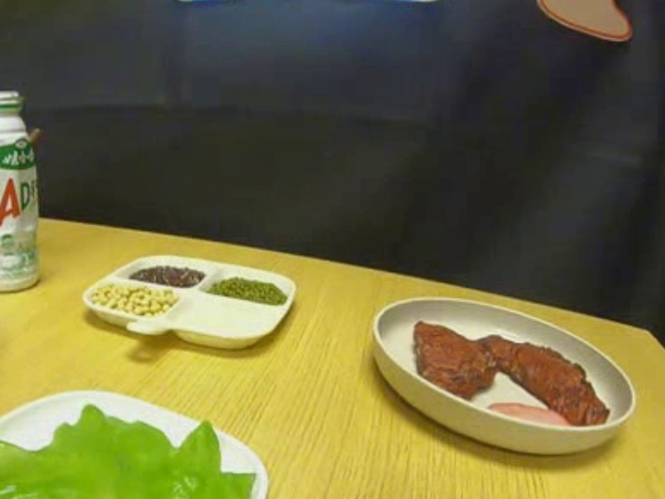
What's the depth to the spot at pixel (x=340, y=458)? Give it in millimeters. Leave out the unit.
277
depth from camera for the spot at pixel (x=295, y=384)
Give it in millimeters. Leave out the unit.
354
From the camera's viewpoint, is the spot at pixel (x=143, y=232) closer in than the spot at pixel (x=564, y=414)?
no
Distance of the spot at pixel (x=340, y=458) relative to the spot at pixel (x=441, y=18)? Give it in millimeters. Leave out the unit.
581
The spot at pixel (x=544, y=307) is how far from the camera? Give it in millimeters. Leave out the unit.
624
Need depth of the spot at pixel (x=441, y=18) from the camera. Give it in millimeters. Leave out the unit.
623
